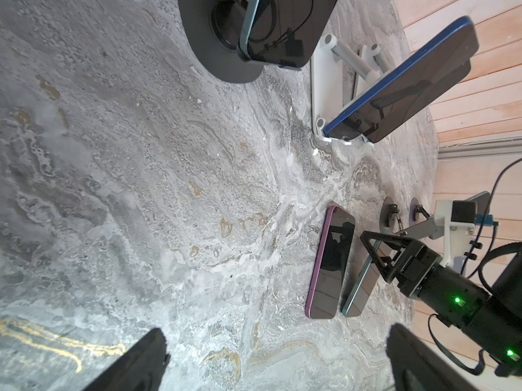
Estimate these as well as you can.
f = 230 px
If the photo were cut along a vertical line running between the purple-edged phone seen at 321,304 and the blue-edged phone seen at 437,67, which piece would hold the blue-edged phone seen at 437,67, the right or left one?
right
To drag a selection box from the center of the blue-edged phone seen at 437,67 to the center of the purple-edged phone seen at 321,304 in top-origin pixel coordinates, would the y displacement be positive or negative?
positive
With a dark bar growing down from the image's top, would the blue-edged phone seen at 437,67 stay uncovered longer than the purple-edged phone seen at 321,304?
no
If a box is put right beside the purple-edged phone seen at 321,304 on its left-hand side in the picture, is it horizontally closer to the blue-edged phone seen at 437,67 than the purple-edged phone seen at 321,304 is?
no
